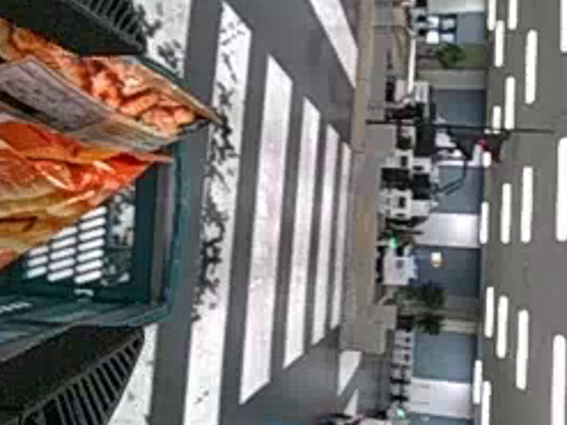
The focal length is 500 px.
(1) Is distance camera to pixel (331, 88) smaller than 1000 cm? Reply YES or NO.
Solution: YES
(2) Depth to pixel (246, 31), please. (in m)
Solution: I'd say 2.889 m.
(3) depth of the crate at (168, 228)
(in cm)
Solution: 42.8 cm.
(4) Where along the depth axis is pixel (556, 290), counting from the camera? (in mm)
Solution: The camera is 5908 mm from pixel (556, 290).
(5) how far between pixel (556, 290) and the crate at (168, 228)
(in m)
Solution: I get 6.562 m.
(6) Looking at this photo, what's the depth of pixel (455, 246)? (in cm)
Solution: Approximately 1404.0 cm.
